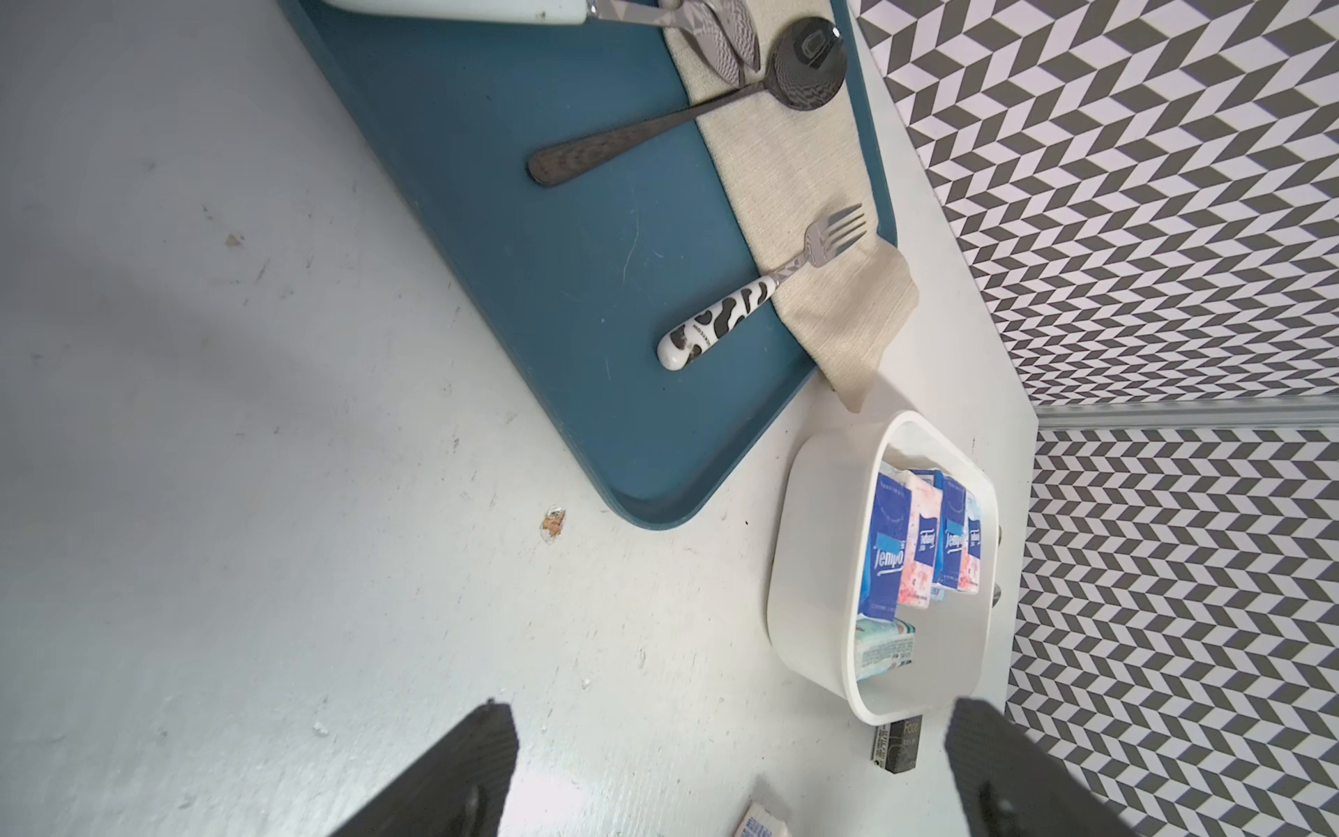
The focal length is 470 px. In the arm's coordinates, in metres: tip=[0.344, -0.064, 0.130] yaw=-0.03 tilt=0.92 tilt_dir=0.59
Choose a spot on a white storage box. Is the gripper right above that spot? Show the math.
White storage box: at (796, 581)
Where the gripper would land: (477, 592)
Offset right in the image ≈ 0.165 m
Offset up in the image ≈ -0.022 m, ignoring height (the point only appears above the landing spot because of the viewpoint)
Image right, in the arm's axes = (cos(yaw), sin(yaw)) = (cos(-0.03), sin(-0.03)) = (1.000, -0.030)
Image up, in the arm's axes = (-sin(yaw), cos(yaw)) = (0.030, 1.000)
Move = offset right × image right + offset up × image up = 0.165 × (1.000, -0.030) + (-0.022) × (0.030, 1.000) = (0.164, -0.027) m
Target = tip + move = (0.344, -0.064) + (0.164, -0.027) = (0.508, -0.091) m
Distance to move = √(0.164² + (-0.027)²) = 0.166 m
Lined up (within 0.02 m)? 0.166 ≥ 0.02, so no
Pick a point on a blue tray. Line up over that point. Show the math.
Blue tray: at (580, 289)
Where the gripper would land: (477, 592)
Offset right in the image ≈ 0.037 m
Offset up in the image ≈ 0.111 m
Image right, in the arm's axes = (cos(yaw), sin(yaw)) = (cos(-0.03), sin(-0.03)) = (1.000, -0.030)
Image up, in the arm's axes = (-sin(yaw), cos(yaw)) = (0.030, 1.000)
Move = offset right × image right + offset up × image up = 0.037 × (1.000, -0.030) + 0.111 × (0.030, 1.000) = (0.040, 0.110) m
Target = tip + move = (0.344, -0.064) + (0.040, 0.110) = (0.384, 0.046) m
Distance to move = √(0.040² + 0.110²) = 0.117 m
Lined up already (within 0.02 m)? 0.117 ≥ 0.02, so no
